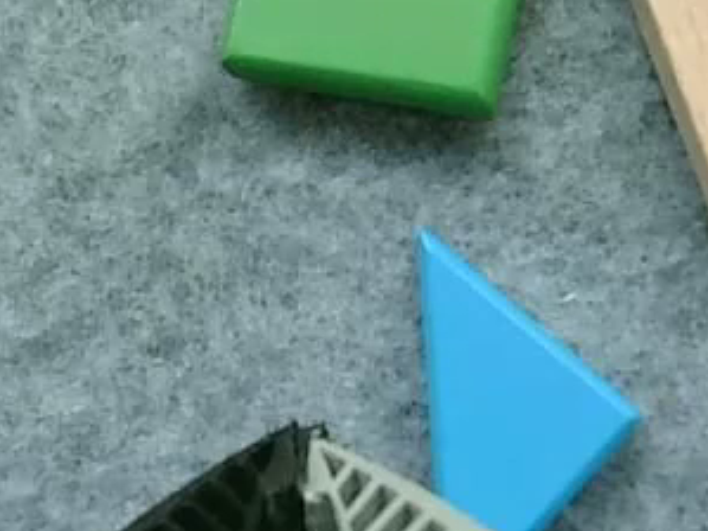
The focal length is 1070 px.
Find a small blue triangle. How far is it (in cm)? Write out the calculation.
Location: (526, 420)
Edges: (431, 443), (534, 322)
Size in the image = sqrt((534 - 431)^2 + (443 - 322)^2) = 159 px
True size ≈ 1.9 cm
Depth = focal length * true size / size in the image = 1070 * 1.9 / 159 = 12.8 cm
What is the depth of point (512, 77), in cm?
13.8
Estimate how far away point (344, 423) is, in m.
0.14
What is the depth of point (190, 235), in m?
0.14
